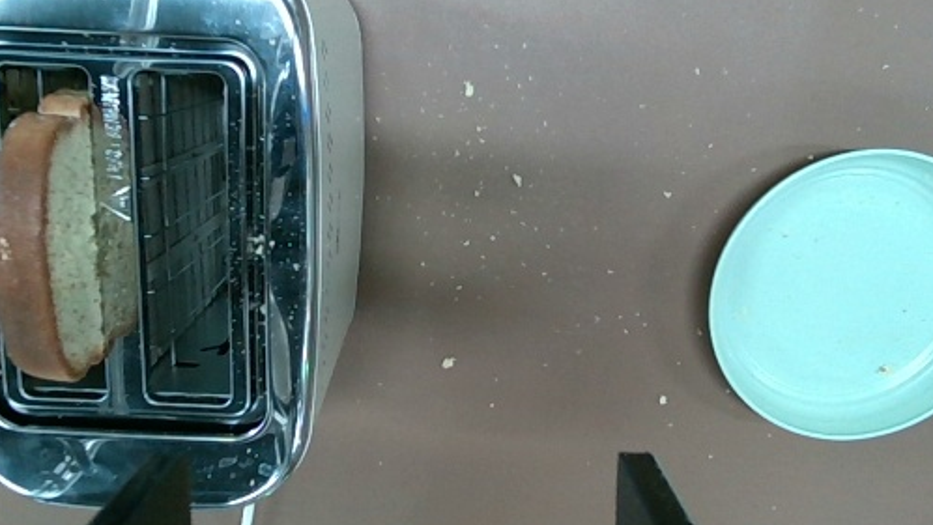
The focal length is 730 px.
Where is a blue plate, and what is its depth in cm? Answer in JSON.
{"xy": [862, 288], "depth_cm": 48.3}
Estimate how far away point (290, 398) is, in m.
0.304
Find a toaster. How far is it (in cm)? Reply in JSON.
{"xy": [214, 51], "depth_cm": 27.1}
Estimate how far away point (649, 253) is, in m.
0.480
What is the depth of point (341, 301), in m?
0.394
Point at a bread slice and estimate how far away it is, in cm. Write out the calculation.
Pixel: (60, 234)
Endpoints: (46, 97), (74, 378)
Span in pixels = √((74 − 46)² + (378 − 97)²) = 282 px
Physical span ≈ 10.5 cm
Distance = focal length × physical span ÷ span in pixels = 730 × 10.5 ÷ 282 = 27.2 cm
